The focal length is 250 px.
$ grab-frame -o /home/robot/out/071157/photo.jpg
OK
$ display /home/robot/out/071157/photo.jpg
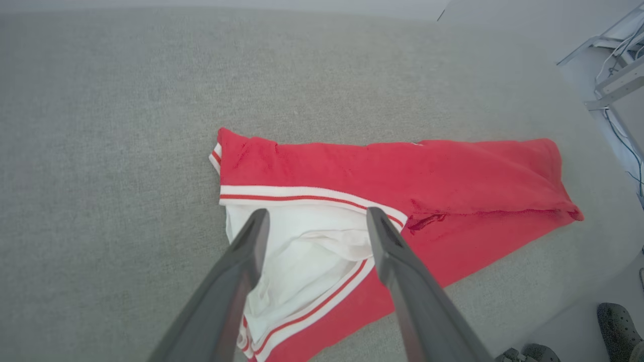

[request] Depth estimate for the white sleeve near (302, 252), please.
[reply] 20.8 centimetres
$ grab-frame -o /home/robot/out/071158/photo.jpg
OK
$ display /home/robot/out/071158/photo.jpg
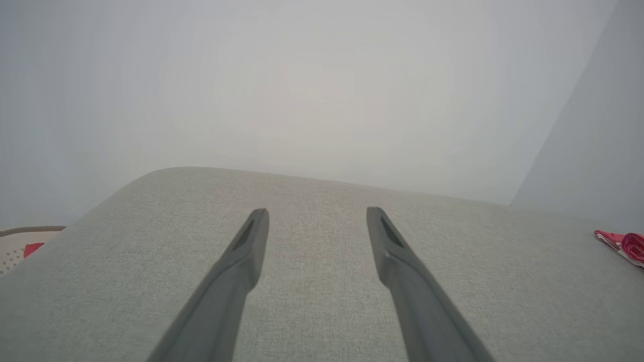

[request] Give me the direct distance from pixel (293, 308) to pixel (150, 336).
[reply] 11.8 centimetres
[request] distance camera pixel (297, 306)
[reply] 22.9 centimetres
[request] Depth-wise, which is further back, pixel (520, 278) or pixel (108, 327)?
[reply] Pixel (520, 278)
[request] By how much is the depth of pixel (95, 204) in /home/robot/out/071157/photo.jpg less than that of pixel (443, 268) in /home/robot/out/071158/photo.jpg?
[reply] 8.7 centimetres
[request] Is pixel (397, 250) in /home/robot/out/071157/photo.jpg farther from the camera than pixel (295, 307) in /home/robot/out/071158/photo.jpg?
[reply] No
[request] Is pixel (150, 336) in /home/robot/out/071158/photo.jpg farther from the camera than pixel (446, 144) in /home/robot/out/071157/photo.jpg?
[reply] No
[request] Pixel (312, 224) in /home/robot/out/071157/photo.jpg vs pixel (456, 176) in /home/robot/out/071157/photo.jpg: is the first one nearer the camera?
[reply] Yes
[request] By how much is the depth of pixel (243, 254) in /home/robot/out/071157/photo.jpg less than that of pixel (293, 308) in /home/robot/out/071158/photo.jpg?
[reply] 15.1 centimetres
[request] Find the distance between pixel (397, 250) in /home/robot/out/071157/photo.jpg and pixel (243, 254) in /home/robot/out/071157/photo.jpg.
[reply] 4.9 centimetres
